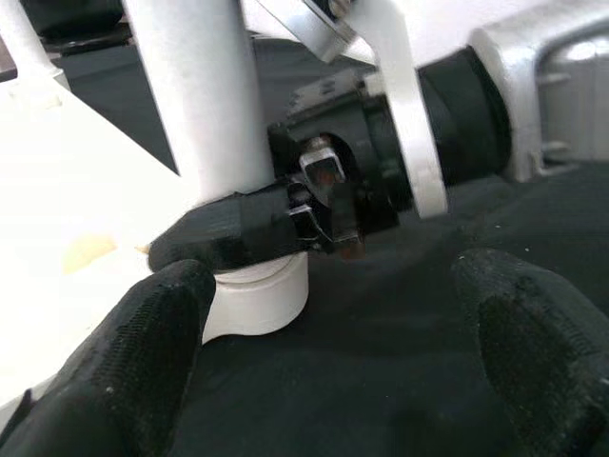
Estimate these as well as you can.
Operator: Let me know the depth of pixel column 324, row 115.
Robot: 14.4 cm
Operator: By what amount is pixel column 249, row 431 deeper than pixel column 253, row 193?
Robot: 3.4 cm
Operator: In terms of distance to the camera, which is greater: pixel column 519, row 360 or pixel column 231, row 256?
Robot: pixel column 231, row 256
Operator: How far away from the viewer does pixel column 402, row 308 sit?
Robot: 23.6 cm
